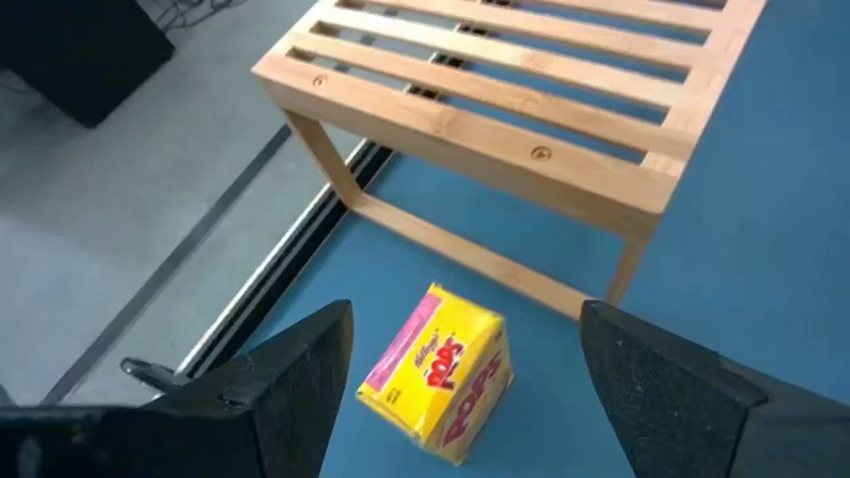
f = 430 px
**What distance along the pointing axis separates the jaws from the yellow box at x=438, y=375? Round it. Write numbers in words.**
three inches

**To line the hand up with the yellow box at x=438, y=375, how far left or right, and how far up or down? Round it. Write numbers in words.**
left: zero inches, down: three inches

